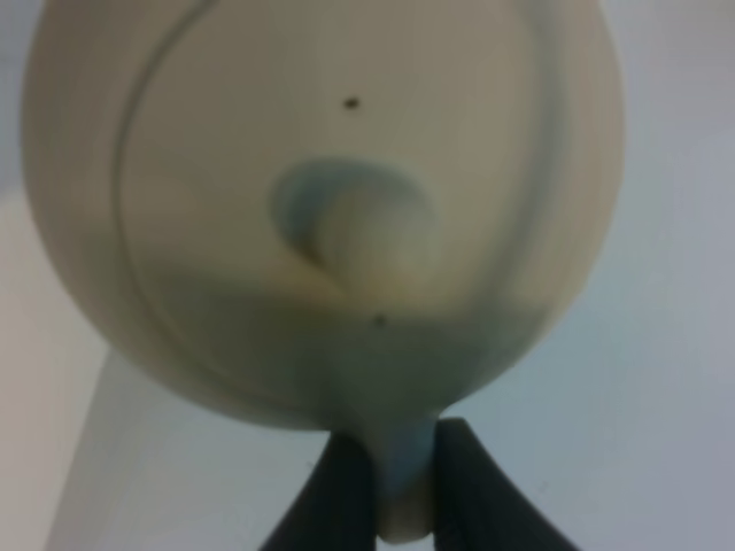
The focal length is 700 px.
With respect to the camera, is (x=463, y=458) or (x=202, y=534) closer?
(x=463, y=458)

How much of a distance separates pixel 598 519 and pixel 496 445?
0.218 ft

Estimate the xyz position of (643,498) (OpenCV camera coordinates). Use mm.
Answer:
(133, 108, 344)

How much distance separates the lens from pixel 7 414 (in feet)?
0.921

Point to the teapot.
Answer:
(334, 195)

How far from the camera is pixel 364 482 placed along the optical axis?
96 mm

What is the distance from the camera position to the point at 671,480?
33.7 cm

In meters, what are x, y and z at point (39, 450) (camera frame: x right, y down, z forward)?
(-0.148, 0.078, 0.317)

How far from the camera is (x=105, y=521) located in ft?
1.155

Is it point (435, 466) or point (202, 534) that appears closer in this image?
point (435, 466)

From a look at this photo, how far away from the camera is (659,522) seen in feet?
1.137

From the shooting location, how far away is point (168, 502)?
343 millimetres

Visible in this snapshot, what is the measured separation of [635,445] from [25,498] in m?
0.285

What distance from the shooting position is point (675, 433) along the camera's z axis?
1.078 feet

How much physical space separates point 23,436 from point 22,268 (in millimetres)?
93

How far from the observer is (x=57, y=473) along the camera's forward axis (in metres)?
0.335
